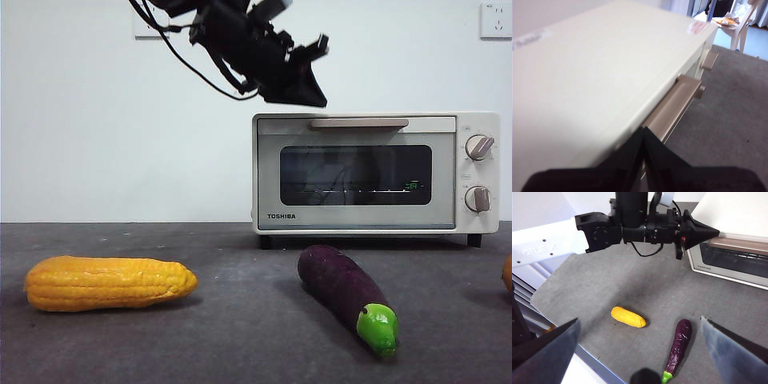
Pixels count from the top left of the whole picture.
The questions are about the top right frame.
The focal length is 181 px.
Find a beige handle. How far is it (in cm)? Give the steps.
Pixel: (673, 108)
Edges: (663, 98), (682, 112)
Size in pixels = √((682 − 663)² + (112 − 98)²) = 24 px
True size ≈ 2.5 cm
Depth = focal length × true size / size in pixels = 181 × 2.5 / 24 = 18.9 cm
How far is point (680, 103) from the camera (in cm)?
18.5
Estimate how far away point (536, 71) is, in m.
0.188
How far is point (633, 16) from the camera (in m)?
0.300
